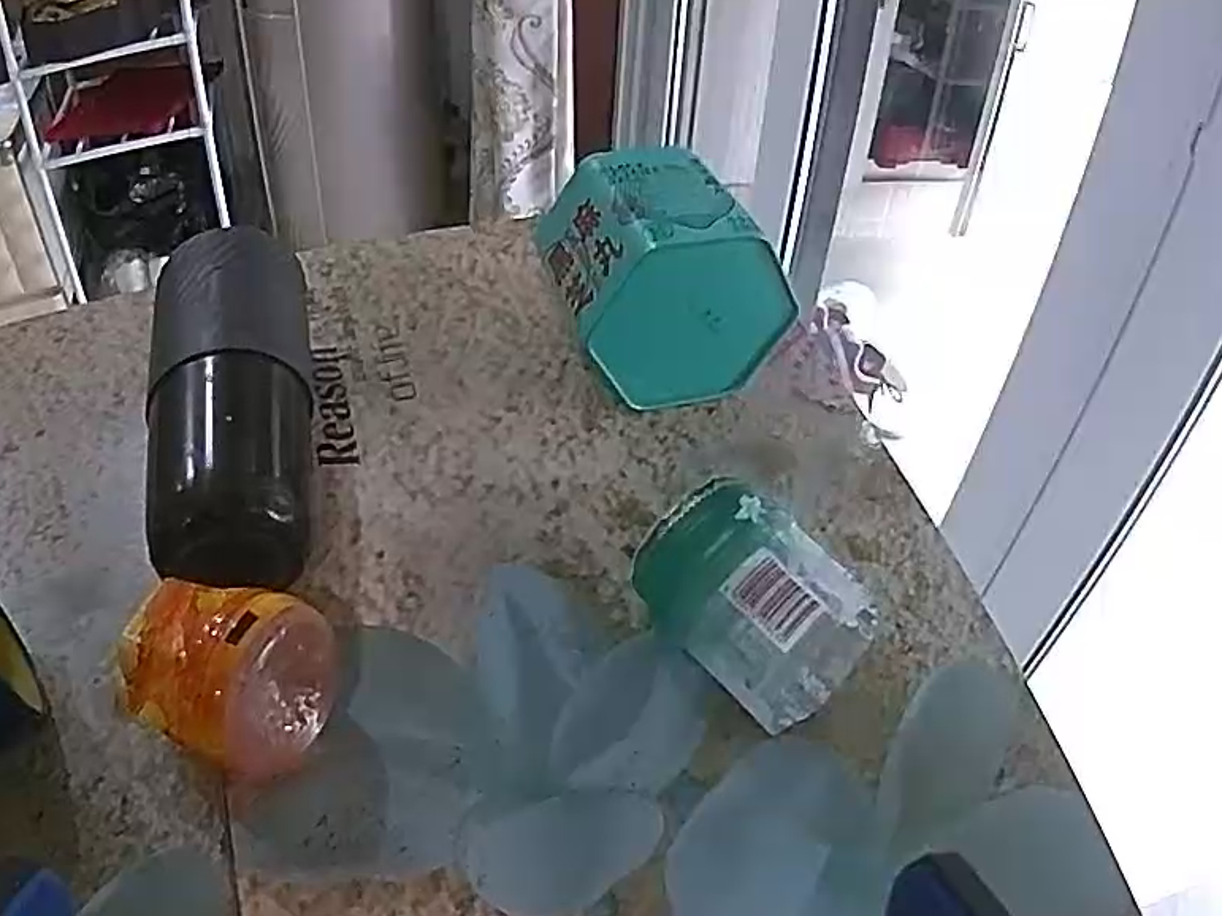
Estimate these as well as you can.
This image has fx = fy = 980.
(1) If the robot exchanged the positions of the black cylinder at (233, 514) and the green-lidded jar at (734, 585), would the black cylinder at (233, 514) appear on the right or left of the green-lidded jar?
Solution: right
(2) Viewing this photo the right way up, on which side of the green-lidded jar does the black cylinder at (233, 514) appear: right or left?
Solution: left
